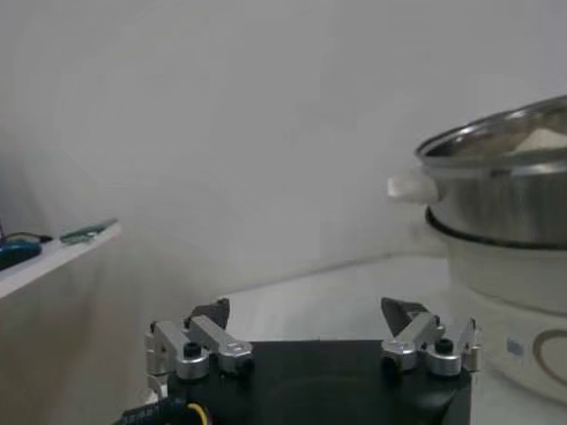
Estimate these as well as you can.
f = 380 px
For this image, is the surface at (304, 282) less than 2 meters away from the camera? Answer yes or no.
yes
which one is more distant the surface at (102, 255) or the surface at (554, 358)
surface at (102, 255)
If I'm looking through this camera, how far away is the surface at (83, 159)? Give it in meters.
0.763
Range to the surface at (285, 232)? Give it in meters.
0.739
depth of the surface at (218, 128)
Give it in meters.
0.706
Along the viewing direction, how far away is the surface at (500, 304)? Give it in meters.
0.330
